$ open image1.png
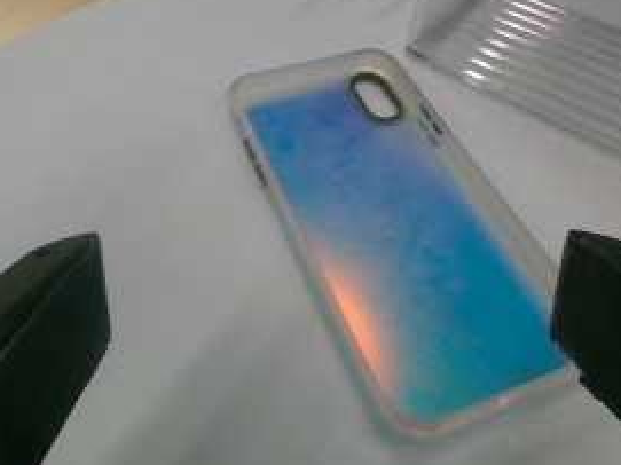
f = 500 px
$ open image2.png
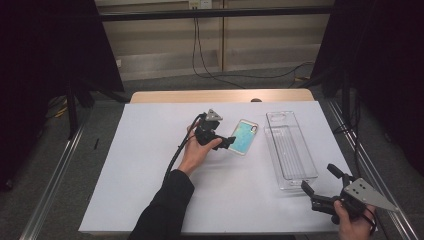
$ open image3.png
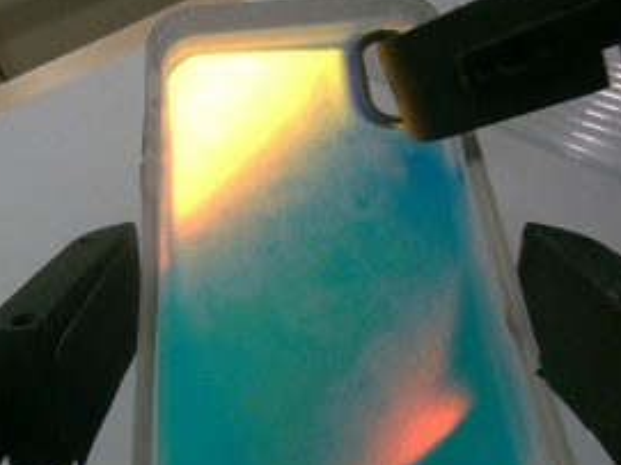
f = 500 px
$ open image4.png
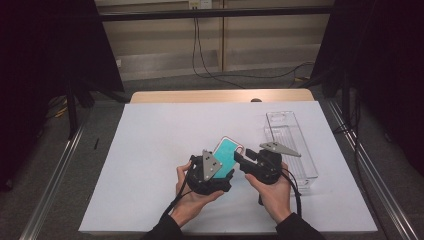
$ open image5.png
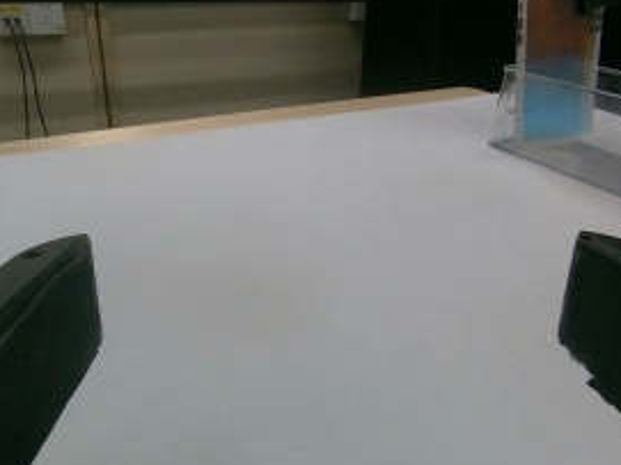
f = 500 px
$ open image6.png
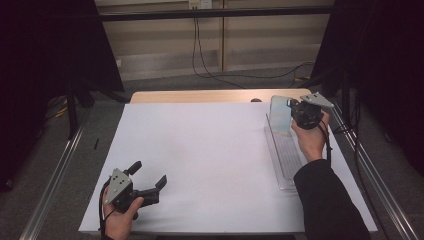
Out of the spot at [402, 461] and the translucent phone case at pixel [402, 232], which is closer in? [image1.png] spot at [402, 461]
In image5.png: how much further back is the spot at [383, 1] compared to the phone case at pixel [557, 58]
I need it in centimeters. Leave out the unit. 93.4
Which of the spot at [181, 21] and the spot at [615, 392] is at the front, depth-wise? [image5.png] spot at [615, 392]
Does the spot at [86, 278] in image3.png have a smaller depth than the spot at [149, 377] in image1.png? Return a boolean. true
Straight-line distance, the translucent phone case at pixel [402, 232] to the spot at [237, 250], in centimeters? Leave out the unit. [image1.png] 5.6
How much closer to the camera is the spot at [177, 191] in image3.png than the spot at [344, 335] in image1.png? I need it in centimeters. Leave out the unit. 5.5
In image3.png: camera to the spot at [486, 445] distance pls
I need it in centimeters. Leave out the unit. 7.7
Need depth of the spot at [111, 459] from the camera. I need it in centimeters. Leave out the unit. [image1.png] 12.0
